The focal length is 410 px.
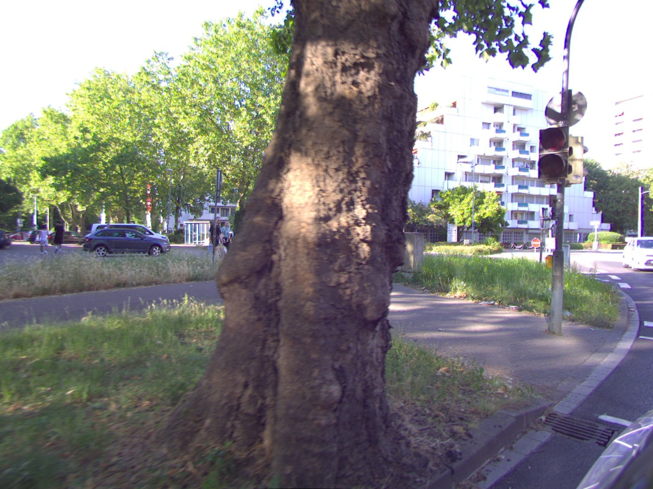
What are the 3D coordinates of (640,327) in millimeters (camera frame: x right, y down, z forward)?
(5420, 1371, 7367)

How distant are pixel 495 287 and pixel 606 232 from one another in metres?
73.1

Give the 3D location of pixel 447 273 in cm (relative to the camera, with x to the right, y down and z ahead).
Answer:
(320, 74, 1096)

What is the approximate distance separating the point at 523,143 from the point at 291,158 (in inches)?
3011

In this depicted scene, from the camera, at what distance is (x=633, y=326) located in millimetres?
7424

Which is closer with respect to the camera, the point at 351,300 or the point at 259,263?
the point at 259,263

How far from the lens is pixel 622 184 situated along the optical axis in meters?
81.4

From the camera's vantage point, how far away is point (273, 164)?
8.40 ft

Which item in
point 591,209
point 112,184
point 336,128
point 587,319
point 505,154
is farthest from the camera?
point 591,209

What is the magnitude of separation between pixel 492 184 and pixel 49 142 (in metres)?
63.9

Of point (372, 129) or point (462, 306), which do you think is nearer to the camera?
point (372, 129)

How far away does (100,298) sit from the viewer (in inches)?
297

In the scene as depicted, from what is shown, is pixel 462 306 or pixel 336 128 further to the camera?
pixel 462 306

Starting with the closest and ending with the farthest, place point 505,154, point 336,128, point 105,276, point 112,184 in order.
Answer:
point 336,128, point 105,276, point 112,184, point 505,154

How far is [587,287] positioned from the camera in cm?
1026

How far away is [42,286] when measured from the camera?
302 inches

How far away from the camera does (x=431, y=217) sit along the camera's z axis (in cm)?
5255

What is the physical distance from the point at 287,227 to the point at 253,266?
0.31m

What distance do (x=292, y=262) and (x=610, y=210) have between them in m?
93.5

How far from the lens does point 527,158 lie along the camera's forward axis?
70.0 m

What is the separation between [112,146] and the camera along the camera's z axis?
33872 mm

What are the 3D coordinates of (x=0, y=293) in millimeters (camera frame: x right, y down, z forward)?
(-5934, 859, 7037)

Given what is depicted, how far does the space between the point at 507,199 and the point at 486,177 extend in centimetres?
462
